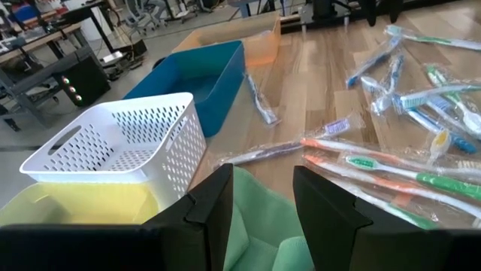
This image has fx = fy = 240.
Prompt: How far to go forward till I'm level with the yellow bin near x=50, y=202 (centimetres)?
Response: About 15 centimetres.

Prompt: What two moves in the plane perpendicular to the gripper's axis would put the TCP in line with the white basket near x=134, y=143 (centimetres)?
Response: 20 centimetres to the left, 10 centimetres down.

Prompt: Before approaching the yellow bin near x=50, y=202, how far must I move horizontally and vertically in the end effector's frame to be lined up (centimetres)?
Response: 25 centimetres to the left, 12 centimetres down.

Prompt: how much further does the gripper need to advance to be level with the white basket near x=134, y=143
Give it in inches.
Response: About 11 inches.

